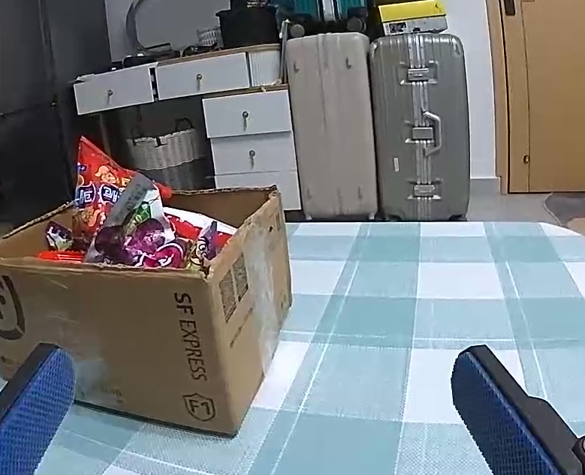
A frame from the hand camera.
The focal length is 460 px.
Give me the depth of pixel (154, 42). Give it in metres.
Seen from the camera, pixel (154, 42) lies at a depth of 2.253 metres.
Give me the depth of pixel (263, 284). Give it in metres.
Seen from the camera, pixel (263, 284) lies at a depth of 0.291 metres.
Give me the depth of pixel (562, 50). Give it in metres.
Seen from the camera, pixel (562, 50) lies at a depth of 1.996 metres.
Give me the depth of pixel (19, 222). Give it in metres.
Seen from the camera, pixel (19, 222) lies at a depth of 2.210 metres.
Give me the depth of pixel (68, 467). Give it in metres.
Seen from the camera, pixel (68, 467) lies at a depth of 0.215 metres.
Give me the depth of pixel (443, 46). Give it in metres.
Seen from the camera, pixel (443, 46) lies at a depth of 1.563 metres.
